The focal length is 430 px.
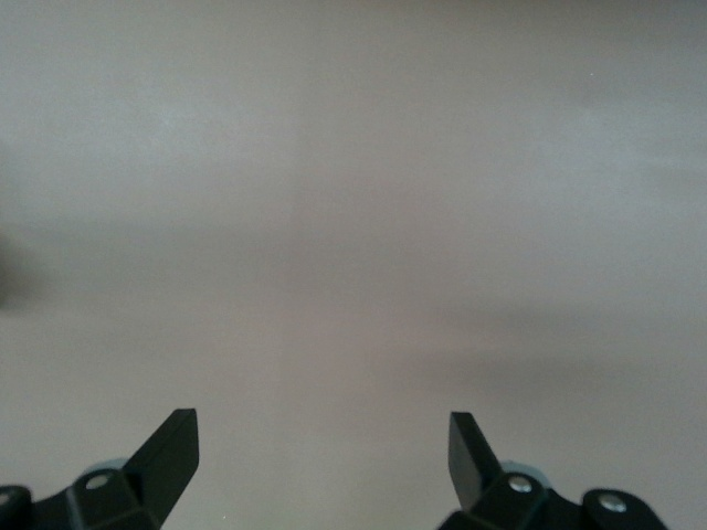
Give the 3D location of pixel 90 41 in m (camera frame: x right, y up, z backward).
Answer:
(-0.325, 0.275, -0.517)

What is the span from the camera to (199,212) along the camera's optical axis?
0.55 meters

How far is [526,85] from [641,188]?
19.9cm

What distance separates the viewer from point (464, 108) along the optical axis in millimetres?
528

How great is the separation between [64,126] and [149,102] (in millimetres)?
113

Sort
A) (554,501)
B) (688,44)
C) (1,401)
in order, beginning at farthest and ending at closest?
1. (1,401)
2. (688,44)
3. (554,501)

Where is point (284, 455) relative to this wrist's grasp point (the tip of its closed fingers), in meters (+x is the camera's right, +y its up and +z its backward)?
(-0.091, -0.207, -0.438)

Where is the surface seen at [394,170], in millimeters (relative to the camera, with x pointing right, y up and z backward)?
(49, 121, -540)

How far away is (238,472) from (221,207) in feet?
1.23

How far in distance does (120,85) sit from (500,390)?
0.63 m

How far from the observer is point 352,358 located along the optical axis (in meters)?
0.58

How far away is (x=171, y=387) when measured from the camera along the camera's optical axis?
0.59 m

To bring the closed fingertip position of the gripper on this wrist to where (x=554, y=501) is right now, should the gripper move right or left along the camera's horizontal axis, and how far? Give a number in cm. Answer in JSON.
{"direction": "right", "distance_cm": 5.9}

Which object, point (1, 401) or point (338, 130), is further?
point (1, 401)

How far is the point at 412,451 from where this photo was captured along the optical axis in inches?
23.66

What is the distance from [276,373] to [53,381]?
0.31 metres

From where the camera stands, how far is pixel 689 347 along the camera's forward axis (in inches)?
22.63

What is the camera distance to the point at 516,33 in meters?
0.52

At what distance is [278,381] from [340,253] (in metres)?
0.20

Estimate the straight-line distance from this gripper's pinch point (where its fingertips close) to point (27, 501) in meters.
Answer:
0.09

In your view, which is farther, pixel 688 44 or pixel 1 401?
pixel 1 401

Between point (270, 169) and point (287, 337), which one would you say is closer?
point (270, 169)

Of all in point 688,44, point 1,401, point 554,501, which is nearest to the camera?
point 554,501

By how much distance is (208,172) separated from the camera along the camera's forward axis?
54.1 centimetres

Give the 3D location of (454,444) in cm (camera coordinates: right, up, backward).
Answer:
(3.4, -6.1, -14.7)

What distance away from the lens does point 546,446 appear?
599 millimetres

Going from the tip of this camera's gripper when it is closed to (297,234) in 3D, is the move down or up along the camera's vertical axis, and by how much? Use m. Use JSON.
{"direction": "up", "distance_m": 0.101}
